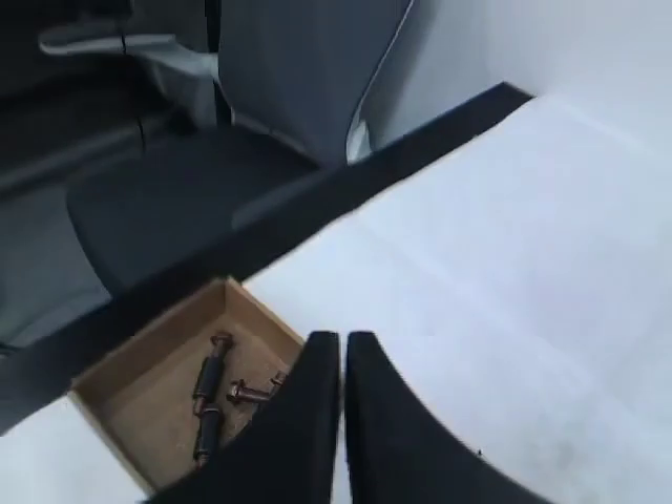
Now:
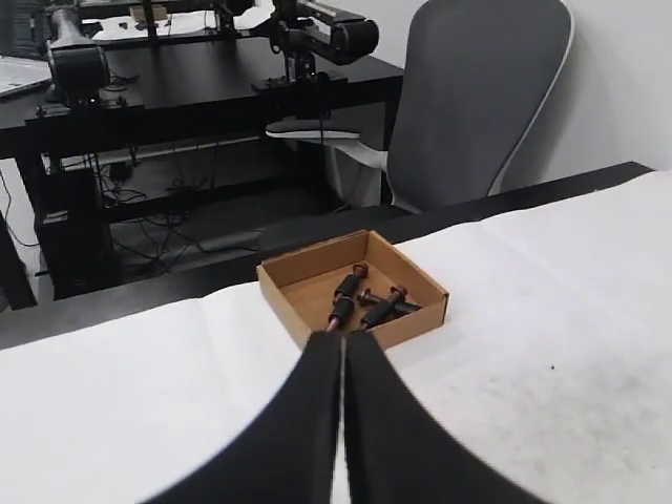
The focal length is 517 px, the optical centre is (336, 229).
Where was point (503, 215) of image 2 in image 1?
[382, 195]
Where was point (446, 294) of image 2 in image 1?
hidden
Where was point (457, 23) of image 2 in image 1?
out of view
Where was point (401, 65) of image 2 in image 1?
out of view
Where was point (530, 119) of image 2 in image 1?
[394, 37]
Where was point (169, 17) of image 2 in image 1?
out of view
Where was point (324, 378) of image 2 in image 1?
on the gripper
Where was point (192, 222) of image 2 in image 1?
out of view
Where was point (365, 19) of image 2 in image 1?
out of view
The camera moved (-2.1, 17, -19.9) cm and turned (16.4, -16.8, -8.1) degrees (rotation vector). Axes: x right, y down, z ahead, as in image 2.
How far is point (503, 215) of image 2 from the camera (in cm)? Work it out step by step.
Same point in image 1: (382, 195)
Lens distortion: small
Corrected for the turn = (382, 195) rotated by (-16.4, 16.8, 8.1) degrees = (541, 368)
Parallax in y = 368 - 215 = 153 px
Pixels from centre = 368 - 229 = 139 px
Depth = (focal length * move down - pixels from centre * move ahead) / parallax = (517 * 17 - 139 * (-19.9)) / 153 = (8789 - (-2766.1)) / 153 = 11555.1 / 153 = 75.5 cm
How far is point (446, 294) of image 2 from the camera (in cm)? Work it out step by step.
Same point in image 1: hidden, so can't triangulate
Depth by eye ~ 53.3 cm
